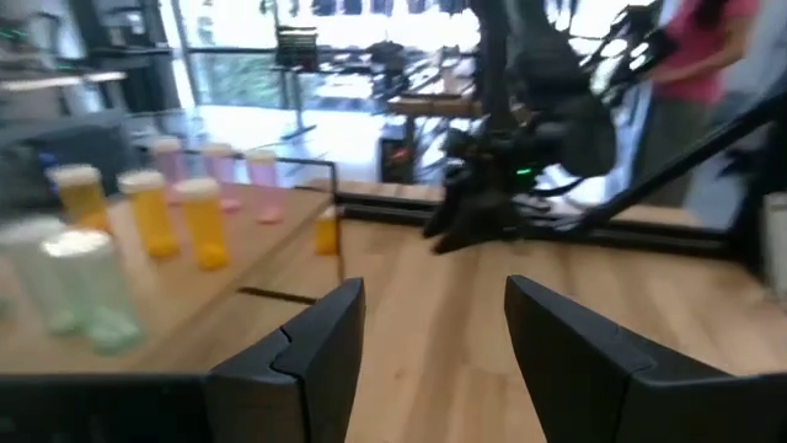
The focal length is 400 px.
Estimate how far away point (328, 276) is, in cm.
54.3
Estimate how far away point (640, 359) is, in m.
0.061
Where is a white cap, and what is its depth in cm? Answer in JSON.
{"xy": [143, 180], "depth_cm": 27.5}
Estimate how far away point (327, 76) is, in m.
4.052
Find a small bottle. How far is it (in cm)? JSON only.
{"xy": [198, 190], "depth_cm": 25.8}
